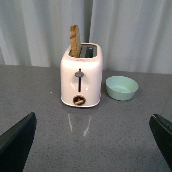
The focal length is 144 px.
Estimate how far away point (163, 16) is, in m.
0.58
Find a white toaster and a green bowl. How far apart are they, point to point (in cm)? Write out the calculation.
White toaster: pixel (81, 77), depth ≈ 37.8 cm
Green bowl: pixel (121, 87), depth ≈ 58.3 cm
Offset across the image ≈ 16.9 cm
Depth offset = 58.3 - 37.8 = 20.5 cm
Distance = √(offset across the image² + depth offset²) = √(16.9² + 20.5²) = 26.6 cm
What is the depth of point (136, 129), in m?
0.40
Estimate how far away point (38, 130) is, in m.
0.39
